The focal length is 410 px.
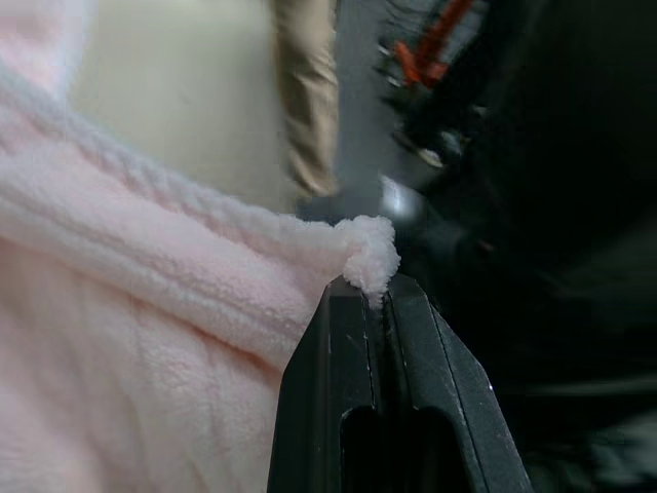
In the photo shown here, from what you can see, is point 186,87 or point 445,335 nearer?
point 445,335

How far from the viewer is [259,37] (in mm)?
311

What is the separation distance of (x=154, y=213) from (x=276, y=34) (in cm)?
28.0

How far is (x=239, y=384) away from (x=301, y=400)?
0.034m

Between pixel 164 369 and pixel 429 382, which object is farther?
pixel 164 369

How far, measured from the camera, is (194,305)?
92mm

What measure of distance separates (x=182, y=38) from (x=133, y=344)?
249 millimetres

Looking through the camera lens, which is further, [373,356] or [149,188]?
[149,188]

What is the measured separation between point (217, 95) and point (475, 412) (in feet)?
0.800

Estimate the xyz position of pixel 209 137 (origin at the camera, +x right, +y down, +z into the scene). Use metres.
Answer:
(-0.067, -0.063, 0.227)

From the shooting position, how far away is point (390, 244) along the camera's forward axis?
9.2 centimetres

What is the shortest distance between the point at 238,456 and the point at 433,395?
49mm

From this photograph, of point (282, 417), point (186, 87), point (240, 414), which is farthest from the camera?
point (186, 87)

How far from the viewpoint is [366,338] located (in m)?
0.070

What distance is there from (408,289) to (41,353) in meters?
0.090

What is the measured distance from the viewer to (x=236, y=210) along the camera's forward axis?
0.336 feet

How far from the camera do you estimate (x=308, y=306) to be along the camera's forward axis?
0.305 feet

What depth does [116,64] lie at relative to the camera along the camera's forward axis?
23.3 centimetres

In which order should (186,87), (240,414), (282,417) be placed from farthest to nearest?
(186,87), (240,414), (282,417)

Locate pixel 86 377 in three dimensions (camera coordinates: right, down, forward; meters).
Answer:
(-0.059, 0.031, 0.097)

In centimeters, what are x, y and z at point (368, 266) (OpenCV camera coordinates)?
(0.8, 0.4, 8.6)

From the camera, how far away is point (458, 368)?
0.216ft

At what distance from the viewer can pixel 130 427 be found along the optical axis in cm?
9.4
